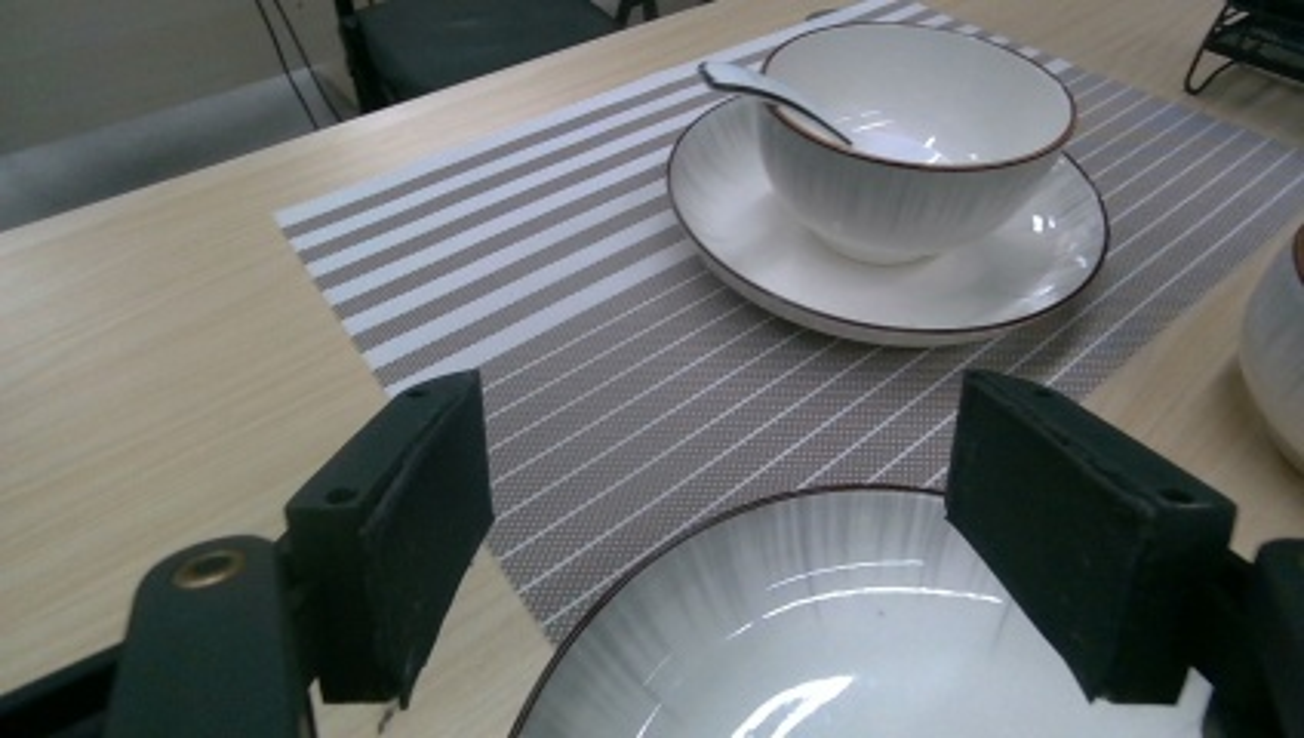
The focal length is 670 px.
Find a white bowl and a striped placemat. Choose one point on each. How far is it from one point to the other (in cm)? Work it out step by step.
White bowl: pixel (958, 115), depth ≈ 29.1 cm
Striped placemat: pixel (499, 259), depth ≈ 30.1 cm
Offset in the image plane ≈ 21.2 cm
Depth offset = 30.1 - 29.1 = 1.0 cm
Straight-line distance = sqrt(offset in the image plane^2 + depth offset^2) = sqrt(21.2^2 + 1.0^2) = 21.2 cm
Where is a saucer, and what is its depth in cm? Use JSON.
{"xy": [951, 299], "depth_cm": 27.1}
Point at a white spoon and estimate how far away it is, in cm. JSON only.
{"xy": [730, 78], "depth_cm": 22.8}
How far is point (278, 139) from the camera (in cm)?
157.5
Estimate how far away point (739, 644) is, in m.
0.174
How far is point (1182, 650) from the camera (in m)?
0.065
